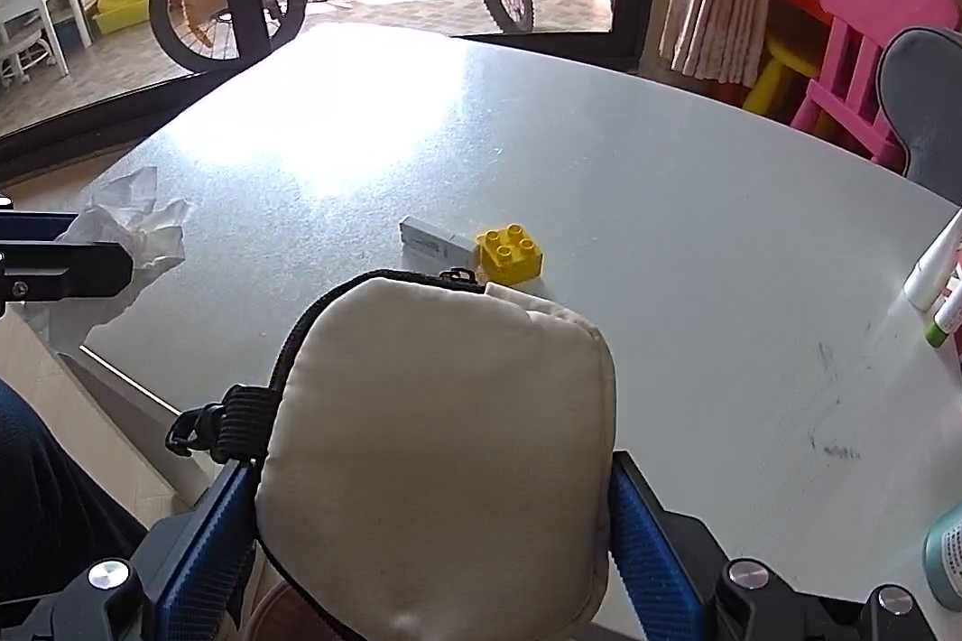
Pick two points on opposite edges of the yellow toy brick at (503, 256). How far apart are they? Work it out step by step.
Physical size ≈ 3.7 cm
Endpoints: (480, 264), (537, 246)
Size in the image = √((537 − 480)² + (264 − 246)²) = 60 px
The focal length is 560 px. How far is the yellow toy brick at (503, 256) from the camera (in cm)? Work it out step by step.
Depth = focal length × physical size ÷ size in the image = 560 × 3.7 ÷ 60 = 34.5 cm
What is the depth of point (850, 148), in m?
1.030
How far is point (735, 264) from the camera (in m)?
0.352
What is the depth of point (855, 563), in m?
0.208
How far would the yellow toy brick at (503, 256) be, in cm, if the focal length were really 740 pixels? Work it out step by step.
Depth = focal length × physical size ÷ size in the image = 740 × 3.7 ÷ 60 = 45.6 cm
